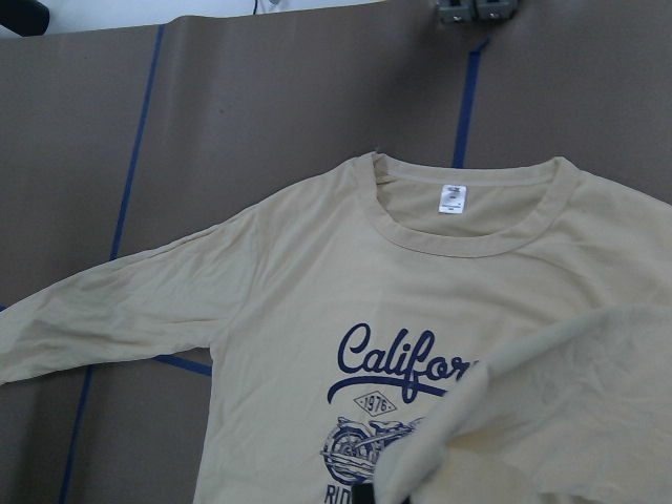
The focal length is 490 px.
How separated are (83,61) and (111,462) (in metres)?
0.522

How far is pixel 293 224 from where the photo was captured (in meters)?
0.498

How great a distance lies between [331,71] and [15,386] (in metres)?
0.557

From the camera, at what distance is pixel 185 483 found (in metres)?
0.500

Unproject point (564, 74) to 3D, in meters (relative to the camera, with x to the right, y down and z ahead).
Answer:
(0.193, -0.150, 0.413)

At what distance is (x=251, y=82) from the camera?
546 millimetres

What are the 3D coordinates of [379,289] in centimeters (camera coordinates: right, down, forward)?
(3.9, 3.6, 45.0)

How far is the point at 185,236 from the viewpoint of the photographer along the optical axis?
0.551m

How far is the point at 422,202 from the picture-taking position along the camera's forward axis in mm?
447

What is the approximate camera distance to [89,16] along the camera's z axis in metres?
0.833

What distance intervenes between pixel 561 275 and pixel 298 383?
0.254 meters

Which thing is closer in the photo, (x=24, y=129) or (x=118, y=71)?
(x=118, y=71)

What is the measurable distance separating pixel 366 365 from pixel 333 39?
336 mm

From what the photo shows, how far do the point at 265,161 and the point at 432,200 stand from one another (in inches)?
7.46

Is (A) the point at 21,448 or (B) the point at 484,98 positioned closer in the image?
(B) the point at 484,98

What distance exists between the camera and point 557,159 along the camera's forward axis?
1.331 feet

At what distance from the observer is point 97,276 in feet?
1.938

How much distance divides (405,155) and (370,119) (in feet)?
0.182

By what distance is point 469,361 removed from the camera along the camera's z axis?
40.7 centimetres

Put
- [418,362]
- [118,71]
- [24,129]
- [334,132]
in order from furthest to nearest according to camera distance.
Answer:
1. [24,129]
2. [118,71]
3. [334,132]
4. [418,362]

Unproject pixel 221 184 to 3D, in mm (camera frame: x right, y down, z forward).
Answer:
(-130, -74, 542)

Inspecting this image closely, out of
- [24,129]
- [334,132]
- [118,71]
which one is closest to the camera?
[334,132]
